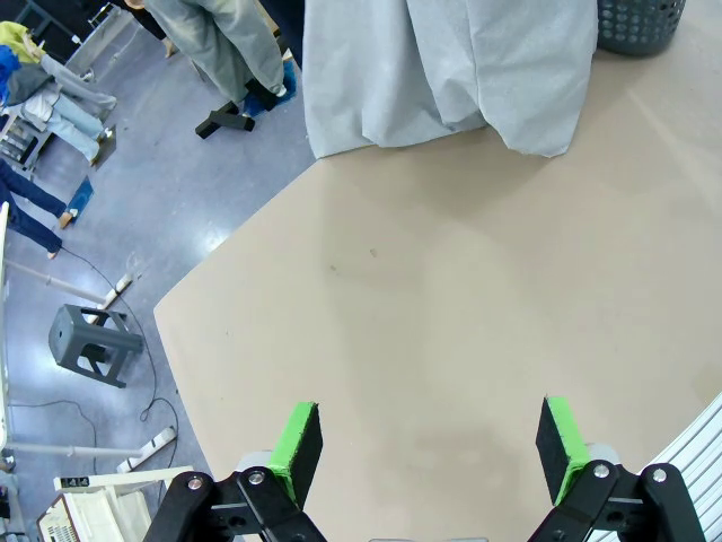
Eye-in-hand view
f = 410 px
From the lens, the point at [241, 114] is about 2.08m away.
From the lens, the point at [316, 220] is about 0.57m away.
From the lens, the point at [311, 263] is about 0.55m away.
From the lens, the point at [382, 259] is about 0.51m away.
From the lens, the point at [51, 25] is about 3.02m away.
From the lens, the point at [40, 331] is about 2.41m away.
